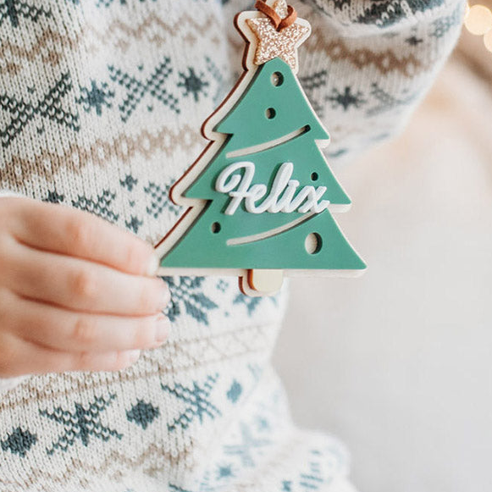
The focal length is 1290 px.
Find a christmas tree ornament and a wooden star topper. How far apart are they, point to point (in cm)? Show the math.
Christmas tree ornament: at (261, 157), depth: about 45.2 cm
Wooden star topper: at (272, 36), depth: about 45.7 cm
Offset across the image: about 4.3 cm
Depth offset = 45.7 - 45.2 = 0.5 cm
Distance = sqrt(offset across the image^2 + depth offset^2) = sqrt(4.3^2 + 0.5^2) = 4.3 cm
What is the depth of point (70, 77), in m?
0.530
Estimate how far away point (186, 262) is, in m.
0.440
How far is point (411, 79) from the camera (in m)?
0.571
